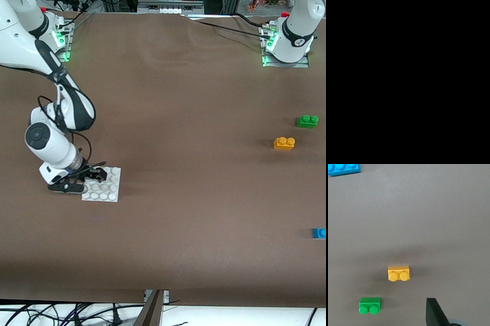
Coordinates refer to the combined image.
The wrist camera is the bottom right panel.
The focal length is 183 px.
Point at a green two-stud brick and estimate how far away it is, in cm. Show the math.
Pixel: (370, 305)
Edges: (358, 306), (380, 305)
Size in the image = sqrt((380 - 358)^2 + (306 - 305)^2) = 22 px
Real size ≈ 6.7 cm
Depth = focal length * real size / size in the image = 183 * 6.7 / 22 = 55.7 cm
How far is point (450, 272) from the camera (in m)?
0.564
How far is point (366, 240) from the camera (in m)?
0.560
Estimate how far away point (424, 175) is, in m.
0.526
